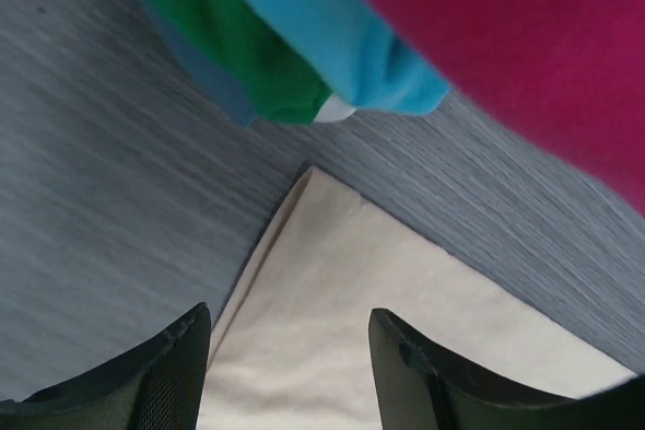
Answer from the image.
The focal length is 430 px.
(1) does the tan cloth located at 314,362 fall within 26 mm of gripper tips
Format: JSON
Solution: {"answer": false}
